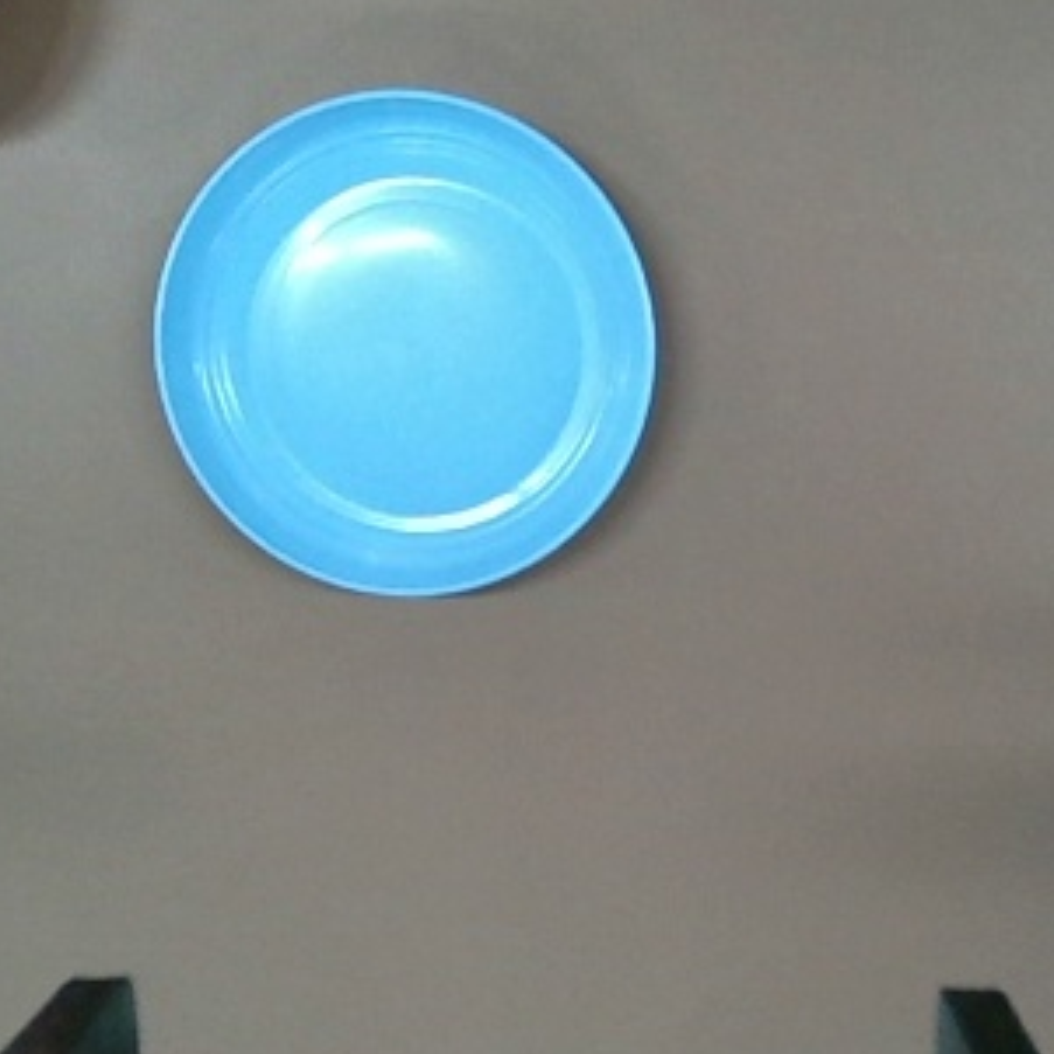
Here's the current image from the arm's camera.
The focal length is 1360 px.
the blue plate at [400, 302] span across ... 198 mm
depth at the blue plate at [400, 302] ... 550 mm
